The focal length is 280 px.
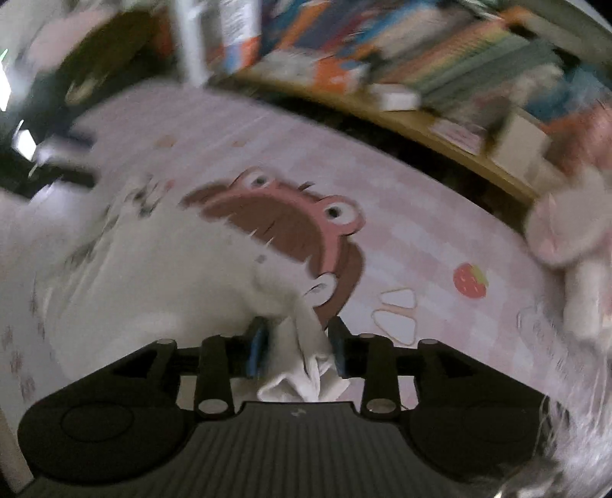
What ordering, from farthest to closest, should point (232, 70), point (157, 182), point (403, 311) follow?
point (232, 70) → point (157, 182) → point (403, 311)

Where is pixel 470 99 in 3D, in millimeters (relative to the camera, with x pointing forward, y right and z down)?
(279, 227, -203)

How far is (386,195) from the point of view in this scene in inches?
11.36

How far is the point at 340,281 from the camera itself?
23.1 centimetres

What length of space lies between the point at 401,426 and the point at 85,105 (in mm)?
759

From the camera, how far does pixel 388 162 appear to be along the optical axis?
32.2 centimetres

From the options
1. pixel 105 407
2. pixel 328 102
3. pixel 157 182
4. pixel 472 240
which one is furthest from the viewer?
pixel 328 102

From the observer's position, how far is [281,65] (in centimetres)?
36.8

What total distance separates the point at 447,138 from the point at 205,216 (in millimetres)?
297

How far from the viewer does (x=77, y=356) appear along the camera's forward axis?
146 mm

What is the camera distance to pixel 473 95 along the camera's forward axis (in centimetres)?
27.4

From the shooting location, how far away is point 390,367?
0.073 meters

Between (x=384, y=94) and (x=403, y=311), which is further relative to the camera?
(x=384, y=94)

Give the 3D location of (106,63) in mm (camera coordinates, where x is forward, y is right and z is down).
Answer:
(425, -422, -429)

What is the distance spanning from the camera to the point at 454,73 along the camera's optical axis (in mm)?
272

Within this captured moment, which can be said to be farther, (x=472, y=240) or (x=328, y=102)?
(x=328, y=102)

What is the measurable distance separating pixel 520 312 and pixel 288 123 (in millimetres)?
365

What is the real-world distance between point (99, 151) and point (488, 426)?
1.682 feet

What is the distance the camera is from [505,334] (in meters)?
0.199

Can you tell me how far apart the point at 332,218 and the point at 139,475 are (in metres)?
0.254

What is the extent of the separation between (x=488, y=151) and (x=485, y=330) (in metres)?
0.231

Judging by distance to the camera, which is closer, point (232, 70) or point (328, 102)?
point (328, 102)

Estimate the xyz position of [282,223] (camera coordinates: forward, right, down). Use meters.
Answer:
(0.265, -0.012, -0.030)
